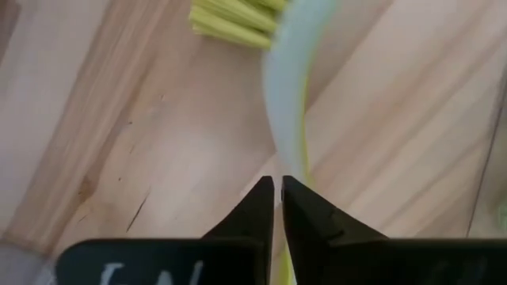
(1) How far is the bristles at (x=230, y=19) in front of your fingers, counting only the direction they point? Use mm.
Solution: 14
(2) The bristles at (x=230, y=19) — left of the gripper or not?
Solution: yep
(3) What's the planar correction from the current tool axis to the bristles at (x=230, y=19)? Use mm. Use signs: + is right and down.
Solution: [-20, -67]
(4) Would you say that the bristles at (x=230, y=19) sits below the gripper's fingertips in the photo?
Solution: nope
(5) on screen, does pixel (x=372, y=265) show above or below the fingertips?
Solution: below
